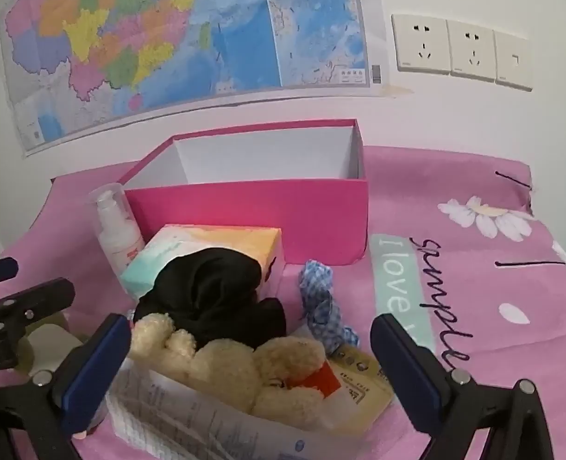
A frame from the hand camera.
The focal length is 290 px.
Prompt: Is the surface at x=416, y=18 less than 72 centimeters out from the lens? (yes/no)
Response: yes

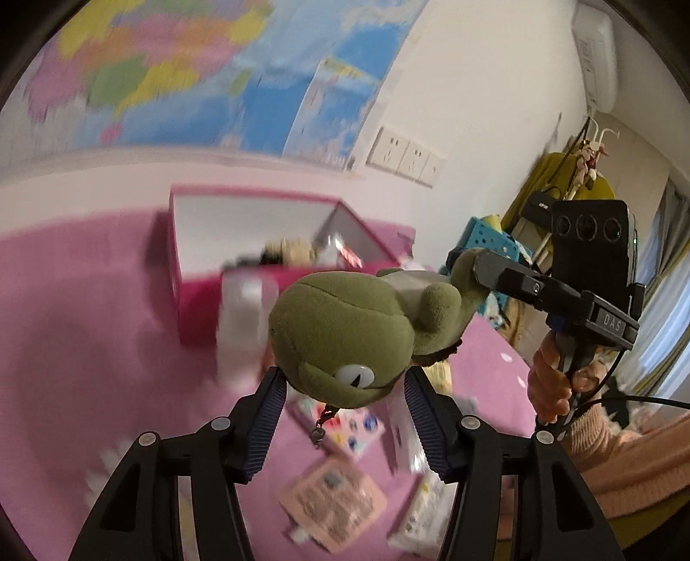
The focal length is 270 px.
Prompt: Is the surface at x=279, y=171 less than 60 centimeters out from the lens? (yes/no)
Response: yes

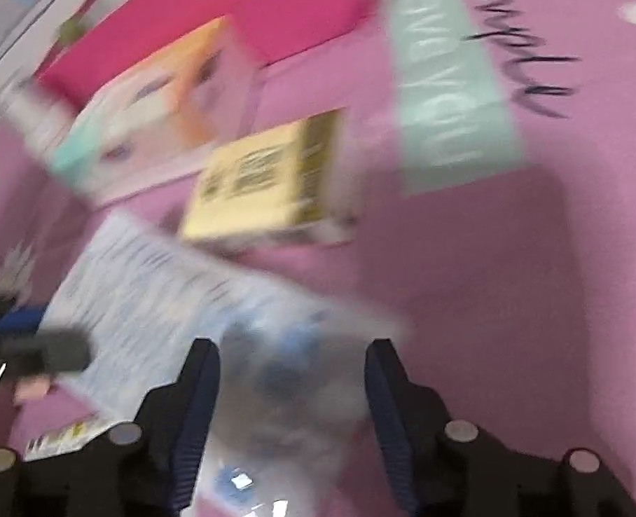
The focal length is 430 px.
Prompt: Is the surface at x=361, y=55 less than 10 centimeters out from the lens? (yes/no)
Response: no

